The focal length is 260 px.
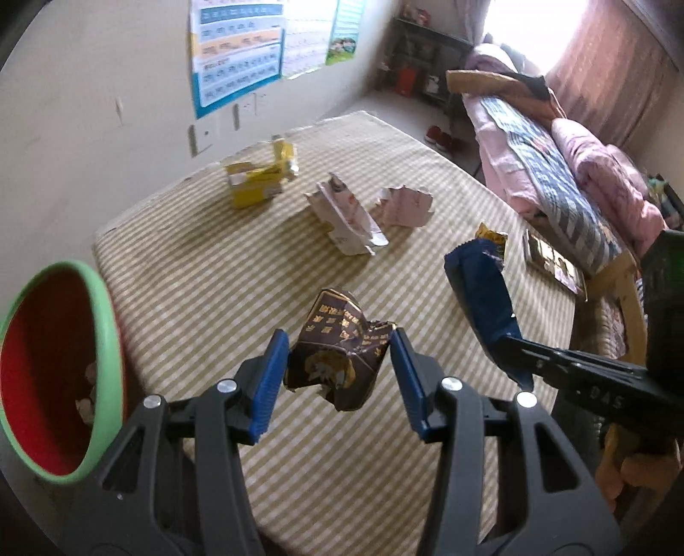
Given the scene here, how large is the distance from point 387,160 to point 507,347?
12.99 inches

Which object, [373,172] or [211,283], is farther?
[373,172]

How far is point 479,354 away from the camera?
230 millimetres

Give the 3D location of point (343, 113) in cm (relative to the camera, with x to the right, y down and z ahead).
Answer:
(2.3, -100.7, 148.9)

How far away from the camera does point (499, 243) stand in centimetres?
26.0

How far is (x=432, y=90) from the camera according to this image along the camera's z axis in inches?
73.35

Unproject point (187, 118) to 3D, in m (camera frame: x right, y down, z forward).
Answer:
(-0.360, -0.355, 0.465)

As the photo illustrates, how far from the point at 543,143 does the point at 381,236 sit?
0.935m

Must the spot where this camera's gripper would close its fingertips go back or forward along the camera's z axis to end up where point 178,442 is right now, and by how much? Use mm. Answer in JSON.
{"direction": "back", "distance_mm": 70}

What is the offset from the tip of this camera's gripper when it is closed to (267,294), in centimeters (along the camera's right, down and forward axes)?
(-6.5, -1.3, 9.9)

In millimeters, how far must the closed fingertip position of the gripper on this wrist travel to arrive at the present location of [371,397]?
98

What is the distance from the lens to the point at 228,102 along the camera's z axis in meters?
0.570

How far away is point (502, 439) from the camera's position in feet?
0.197

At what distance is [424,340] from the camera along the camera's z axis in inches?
9.08

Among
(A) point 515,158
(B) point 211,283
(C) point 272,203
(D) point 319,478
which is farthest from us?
(A) point 515,158

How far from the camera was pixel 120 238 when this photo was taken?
22.6cm

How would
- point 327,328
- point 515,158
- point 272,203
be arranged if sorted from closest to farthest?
point 327,328, point 272,203, point 515,158

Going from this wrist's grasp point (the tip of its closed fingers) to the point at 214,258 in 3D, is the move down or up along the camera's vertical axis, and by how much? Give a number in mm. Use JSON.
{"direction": "up", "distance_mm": 46}

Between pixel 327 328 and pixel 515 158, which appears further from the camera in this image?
pixel 515 158

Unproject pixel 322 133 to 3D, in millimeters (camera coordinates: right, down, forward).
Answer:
(-30, -229, 401)

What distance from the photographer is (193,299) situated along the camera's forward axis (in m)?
0.213

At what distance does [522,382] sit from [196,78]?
2.438ft

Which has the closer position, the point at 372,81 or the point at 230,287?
the point at 230,287

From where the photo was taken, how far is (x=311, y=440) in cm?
16.8

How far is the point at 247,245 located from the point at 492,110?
3.658ft

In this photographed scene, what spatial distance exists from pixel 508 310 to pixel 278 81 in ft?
3.117

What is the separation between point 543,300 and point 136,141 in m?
0.761
